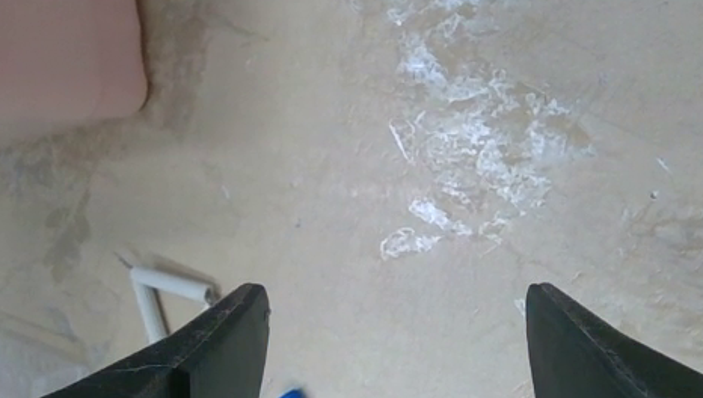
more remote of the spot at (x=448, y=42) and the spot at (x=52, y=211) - The spot at (x=52, y=211)
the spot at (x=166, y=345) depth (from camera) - 11 cm
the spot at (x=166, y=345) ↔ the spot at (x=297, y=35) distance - 27 cm
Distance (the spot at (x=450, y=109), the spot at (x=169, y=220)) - 19 cm
